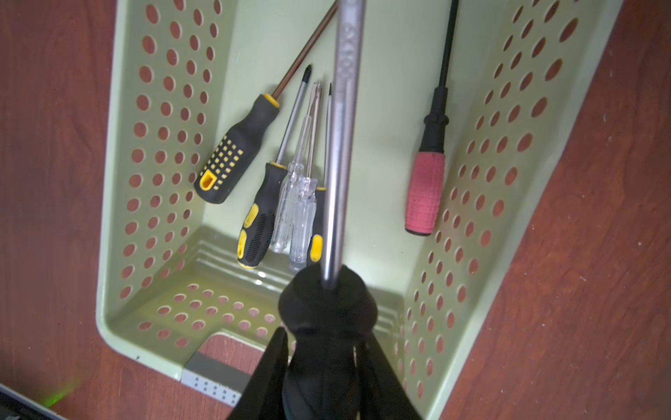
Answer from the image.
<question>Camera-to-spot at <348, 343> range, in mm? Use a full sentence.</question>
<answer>Seen from the camera, the spot at <348, 343> lies at a depth of 74 millimetres.</answer>
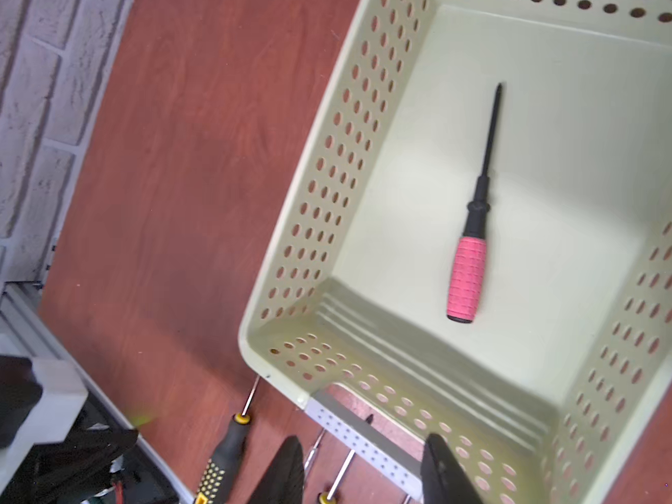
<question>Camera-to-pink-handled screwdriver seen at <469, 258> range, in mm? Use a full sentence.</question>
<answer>Seen from the camera, the pink-handled screwdriver seen at <469, 258> lies at a depth of 232 millimetres.</answer>
